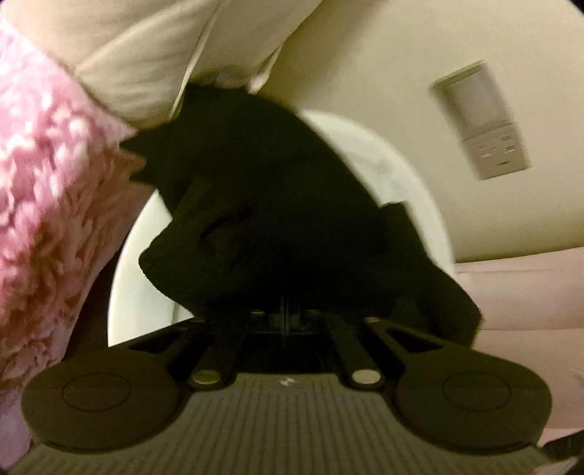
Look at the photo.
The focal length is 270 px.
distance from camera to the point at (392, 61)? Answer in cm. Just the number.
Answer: 27.2
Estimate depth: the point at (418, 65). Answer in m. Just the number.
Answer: 0.259
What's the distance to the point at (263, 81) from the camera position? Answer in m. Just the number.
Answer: 0.297
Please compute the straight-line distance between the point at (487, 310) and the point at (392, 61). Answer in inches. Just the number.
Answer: 15.9
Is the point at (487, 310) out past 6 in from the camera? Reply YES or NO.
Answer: YES
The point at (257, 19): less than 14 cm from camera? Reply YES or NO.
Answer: NO
